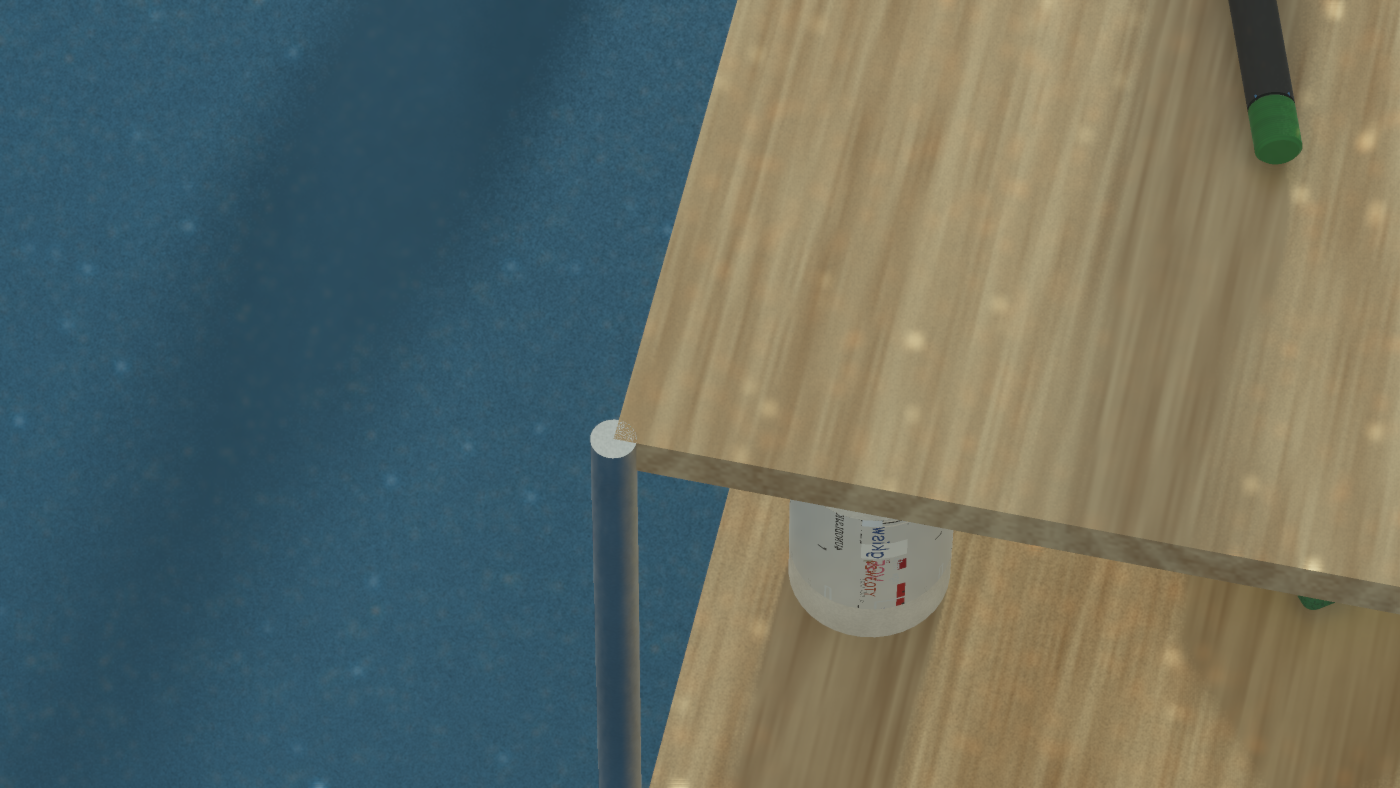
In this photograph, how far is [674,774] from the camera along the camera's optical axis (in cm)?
174.1

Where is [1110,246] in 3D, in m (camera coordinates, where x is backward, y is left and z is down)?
(-1.569, -0.104, -0.037)

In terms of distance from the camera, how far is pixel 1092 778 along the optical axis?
174.0cm

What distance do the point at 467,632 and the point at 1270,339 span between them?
54.9 centimetres

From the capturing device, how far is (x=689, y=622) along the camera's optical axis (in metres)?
2.048

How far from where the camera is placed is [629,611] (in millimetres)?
1592

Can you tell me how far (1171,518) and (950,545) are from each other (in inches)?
9.44

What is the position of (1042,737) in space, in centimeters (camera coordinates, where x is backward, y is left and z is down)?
(-174.8, -9.7, 9.7)

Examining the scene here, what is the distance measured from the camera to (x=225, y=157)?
215.7cm

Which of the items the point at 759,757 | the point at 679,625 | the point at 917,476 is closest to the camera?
the point at 917,476

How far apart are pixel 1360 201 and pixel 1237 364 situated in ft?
0.200

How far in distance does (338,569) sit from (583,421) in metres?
0.101

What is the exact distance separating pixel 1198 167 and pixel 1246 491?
100mm

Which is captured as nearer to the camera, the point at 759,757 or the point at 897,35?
the point at 897,35

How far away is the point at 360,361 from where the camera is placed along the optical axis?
2108 mm

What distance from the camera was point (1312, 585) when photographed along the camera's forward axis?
151.9 cm

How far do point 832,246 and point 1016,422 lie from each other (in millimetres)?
70

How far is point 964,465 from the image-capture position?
5.022 ft

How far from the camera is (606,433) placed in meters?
1.536

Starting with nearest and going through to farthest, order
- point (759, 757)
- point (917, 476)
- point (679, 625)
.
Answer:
point (917, 476) → point (759, 757) → point (679, 625)

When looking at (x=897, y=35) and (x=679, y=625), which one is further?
(x=679, y=625)

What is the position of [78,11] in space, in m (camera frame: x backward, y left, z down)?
(-2.193, 0.221, -0.136)
